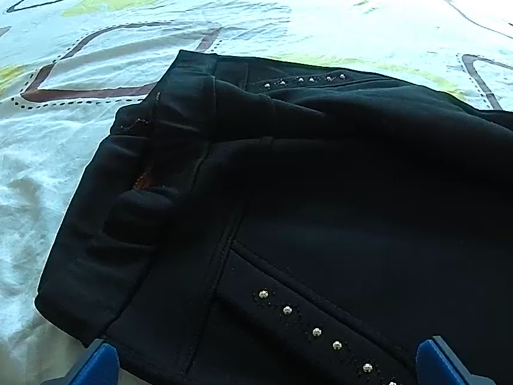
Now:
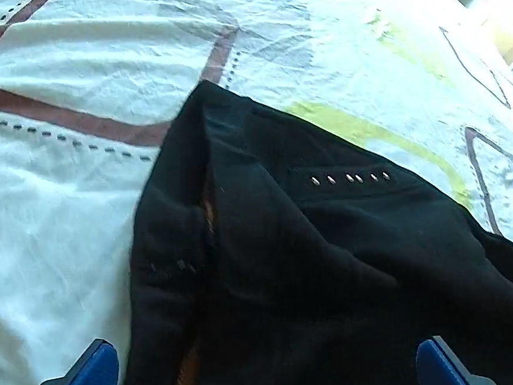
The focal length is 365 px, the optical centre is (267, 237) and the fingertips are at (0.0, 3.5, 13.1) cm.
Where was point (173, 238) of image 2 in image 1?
[139, 115]
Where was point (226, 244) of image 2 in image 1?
[166, 100]
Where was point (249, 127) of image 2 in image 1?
[215, 67]
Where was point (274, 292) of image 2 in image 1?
[204, 125]
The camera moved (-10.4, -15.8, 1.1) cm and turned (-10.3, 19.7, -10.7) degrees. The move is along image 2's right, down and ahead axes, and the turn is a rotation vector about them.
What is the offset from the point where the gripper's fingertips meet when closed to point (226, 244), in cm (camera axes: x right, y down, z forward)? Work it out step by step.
Match in image 1: (166, 100)
Lens distortion: noticeable, but triangulation still works here
With the camera's turn undone = (166, 100) rotated by (10.3, -19.7, 10.7) degrees = (35, -50)
Shift in y = -50 − 244 = -294 px
Pixels from centre = -50 − 237 = -287 px
Depth = (focal length × move down − pixels from centre × move ahead) / shift = (365 × (-15.8) − (-287) × 1.1) / (-294) = (-5767 − (-315.7)) / (-294) = -5451.3 / (-294) = 18.5 cm
Right of the camera = (x − centre x) × depth / focal length = (226 − 267) × 18.5 / 365 = -2.1 cm
Down from the camera = (y − centre y) × depth / focal length = (244 − 237) × 18.5 / 365 = 0.4 cm
Offset = (right, down, depth) − fingertips = (-2.1, 0.4, 18.5) − (0.0, 3.5, 13.1) = (-2.1, -3.1, 5.4) cm
Between the fingers? no
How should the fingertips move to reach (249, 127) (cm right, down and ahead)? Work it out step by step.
Match in image 1: (215, 67)
Lens distortion: too large to triangulate
Estimated depth ≈ 24.9 cm
Right of the camera ≈ -1.3 cm
Down from the camera ≈ -7.8 cm
Offset = (right, down, depth) − fingertips = (-1.3, -7.8, 24.9) − (0.0, 3.5, 13.1) = (-1.3, -11.3, 11.8) cm
Between the fingers? no
